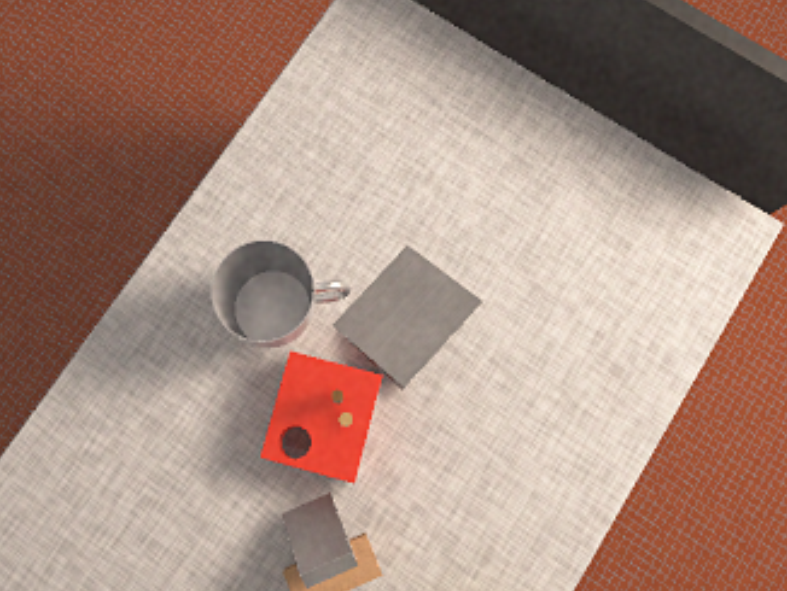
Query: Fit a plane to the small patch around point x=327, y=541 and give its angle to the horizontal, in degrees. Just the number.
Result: 44
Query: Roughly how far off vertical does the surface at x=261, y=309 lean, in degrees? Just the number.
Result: 90
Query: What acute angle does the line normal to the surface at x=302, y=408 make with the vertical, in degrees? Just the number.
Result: 0
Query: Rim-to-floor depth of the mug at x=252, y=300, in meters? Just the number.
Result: 0.117
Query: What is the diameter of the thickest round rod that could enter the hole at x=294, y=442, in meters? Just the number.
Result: 0.033
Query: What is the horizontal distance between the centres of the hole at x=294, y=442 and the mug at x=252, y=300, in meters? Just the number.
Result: 0.143
